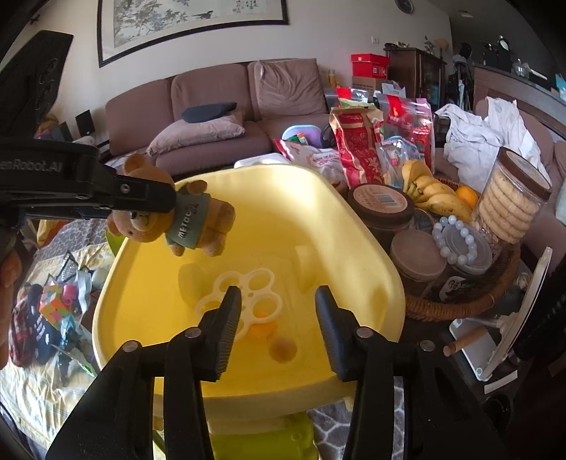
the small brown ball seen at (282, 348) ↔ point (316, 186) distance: 19 centimetres.
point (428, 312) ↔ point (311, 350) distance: 14 centimetres.
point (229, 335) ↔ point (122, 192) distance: 9 centimetres.
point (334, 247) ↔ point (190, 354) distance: 17 centimetres.
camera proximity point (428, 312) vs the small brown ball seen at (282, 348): Point (428, 312).
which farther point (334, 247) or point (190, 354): Point (334, 247).
